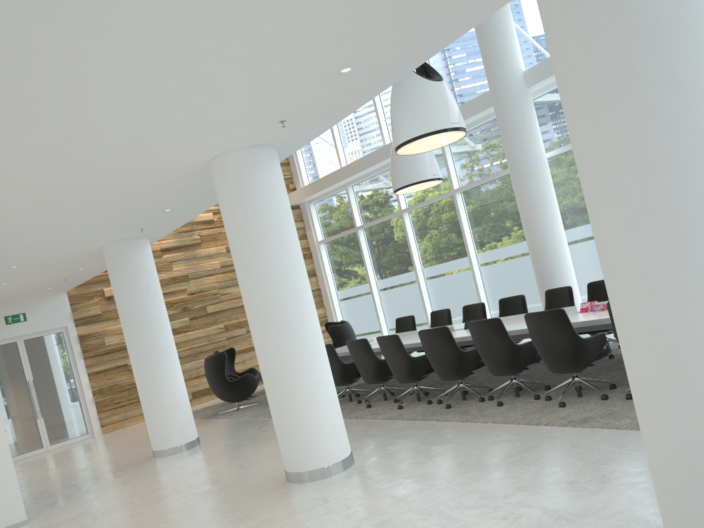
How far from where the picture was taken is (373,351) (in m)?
8.29

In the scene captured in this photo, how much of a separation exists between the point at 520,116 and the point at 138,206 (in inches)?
262

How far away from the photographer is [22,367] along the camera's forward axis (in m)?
12.3

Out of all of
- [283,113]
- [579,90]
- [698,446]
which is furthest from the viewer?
[283,113]

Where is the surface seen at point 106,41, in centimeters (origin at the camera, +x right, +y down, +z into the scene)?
(-125, -112, 321)

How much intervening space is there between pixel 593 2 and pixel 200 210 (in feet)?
20.3

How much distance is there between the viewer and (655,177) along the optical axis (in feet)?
8.11

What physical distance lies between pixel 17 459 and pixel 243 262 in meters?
9.24

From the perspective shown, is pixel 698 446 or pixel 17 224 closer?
pixel 698 446

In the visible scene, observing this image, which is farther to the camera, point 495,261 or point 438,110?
point 495,261

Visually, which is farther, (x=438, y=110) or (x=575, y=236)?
(x=575, y=236)

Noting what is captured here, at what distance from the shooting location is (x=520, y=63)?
1073 cm

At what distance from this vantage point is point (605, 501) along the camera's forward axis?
3.59 meters

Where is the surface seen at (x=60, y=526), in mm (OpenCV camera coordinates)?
(-2948, 2652, 6065)

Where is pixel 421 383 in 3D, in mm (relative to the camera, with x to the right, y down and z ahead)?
(1067, 1825, 9310)

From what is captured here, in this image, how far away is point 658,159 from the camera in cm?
246

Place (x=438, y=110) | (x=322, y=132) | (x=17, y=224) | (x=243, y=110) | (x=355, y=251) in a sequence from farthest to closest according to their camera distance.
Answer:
(x=355, y=251)
(x=438, y=110)
(x=17, y=224)
(x=322, y=132)
(x=243, y=110)

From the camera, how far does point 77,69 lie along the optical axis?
3.42 metres

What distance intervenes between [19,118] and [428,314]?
10948 millimetres

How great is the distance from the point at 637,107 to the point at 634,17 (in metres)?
0.35

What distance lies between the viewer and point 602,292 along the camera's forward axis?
324 inches

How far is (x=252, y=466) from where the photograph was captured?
6658 mm

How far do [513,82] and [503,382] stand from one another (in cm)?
544
